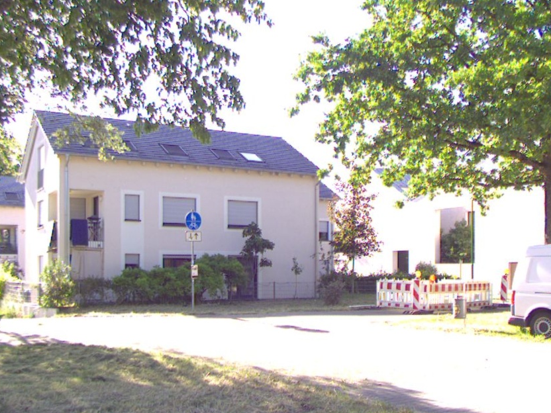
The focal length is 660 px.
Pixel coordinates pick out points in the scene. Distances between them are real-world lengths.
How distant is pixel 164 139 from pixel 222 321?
20.1 metres

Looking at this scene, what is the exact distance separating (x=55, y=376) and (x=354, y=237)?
33.8m

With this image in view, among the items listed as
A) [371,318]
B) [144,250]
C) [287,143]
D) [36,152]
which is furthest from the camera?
[287,143]

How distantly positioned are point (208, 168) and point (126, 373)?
26.9 m

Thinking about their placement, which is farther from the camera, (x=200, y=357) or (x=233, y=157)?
(x=233, y=157)

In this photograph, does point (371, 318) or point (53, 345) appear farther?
point (371, 318)

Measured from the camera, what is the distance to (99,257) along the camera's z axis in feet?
103

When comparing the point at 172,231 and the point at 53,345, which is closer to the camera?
the point at 53,345

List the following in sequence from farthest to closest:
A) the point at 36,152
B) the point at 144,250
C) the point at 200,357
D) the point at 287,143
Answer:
the point at 287,143 → the point at 36,152 → the point at 144,250 → the point at 200,357

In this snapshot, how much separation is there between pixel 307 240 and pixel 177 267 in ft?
30.1

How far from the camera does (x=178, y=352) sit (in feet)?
36.8

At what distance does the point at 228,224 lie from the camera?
115 ft

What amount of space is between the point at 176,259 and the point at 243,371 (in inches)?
997

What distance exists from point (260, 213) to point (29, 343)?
2510 cm

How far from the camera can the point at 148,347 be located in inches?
457

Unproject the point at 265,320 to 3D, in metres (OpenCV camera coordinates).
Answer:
(-0.28, 2.98, 17.62)

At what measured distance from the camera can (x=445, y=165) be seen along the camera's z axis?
25.2 metres

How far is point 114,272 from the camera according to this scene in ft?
104

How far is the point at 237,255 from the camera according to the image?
3203cm

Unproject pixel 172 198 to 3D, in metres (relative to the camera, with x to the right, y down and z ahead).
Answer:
(-5.28, -0.37, 33.70)

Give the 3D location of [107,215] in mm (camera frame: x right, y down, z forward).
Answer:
(-8180, 418, 31761)

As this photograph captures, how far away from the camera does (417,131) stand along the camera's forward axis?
1995 cm

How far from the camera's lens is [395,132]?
823 inches
